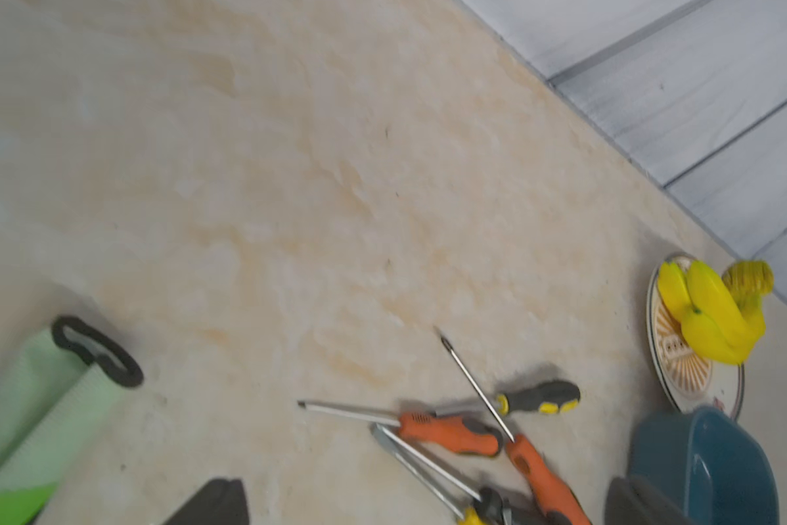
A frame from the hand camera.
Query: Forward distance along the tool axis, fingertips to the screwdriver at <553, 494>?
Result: 162 mm.
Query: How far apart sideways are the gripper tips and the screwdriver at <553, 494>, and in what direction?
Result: Right: 111 mm.
